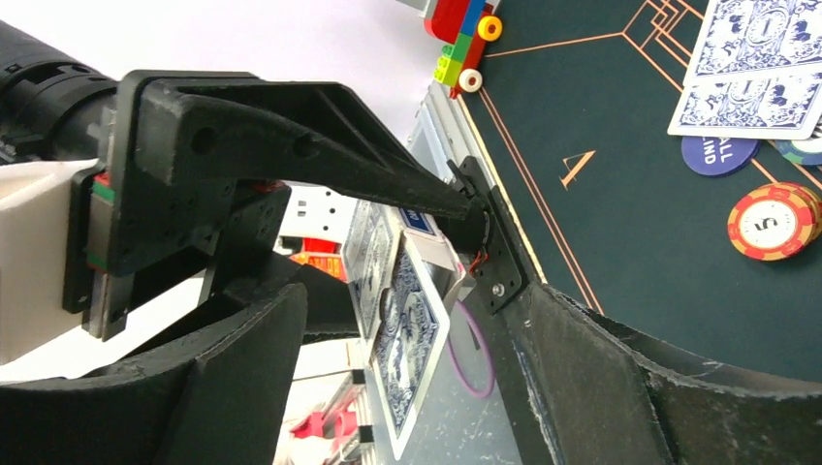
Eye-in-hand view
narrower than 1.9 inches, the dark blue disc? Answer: yes
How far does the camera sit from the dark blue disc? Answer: 10.5 inches
